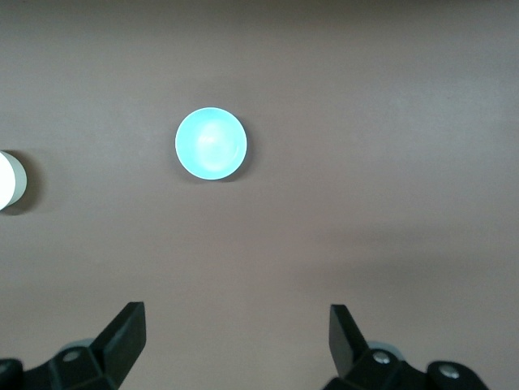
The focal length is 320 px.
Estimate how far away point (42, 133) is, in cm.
56.4
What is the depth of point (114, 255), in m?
0.582
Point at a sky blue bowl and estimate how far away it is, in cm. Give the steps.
Pixel: (212, 138)
Edges: (211, 107), (211, 179)
Span in the image = 179 - 107 = 72 px
True span ~ 12.1 cm
Depth = focal length * true span / span in the image = 320 * 12.1 / 72 = 53.8 cm
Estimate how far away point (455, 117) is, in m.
0.569
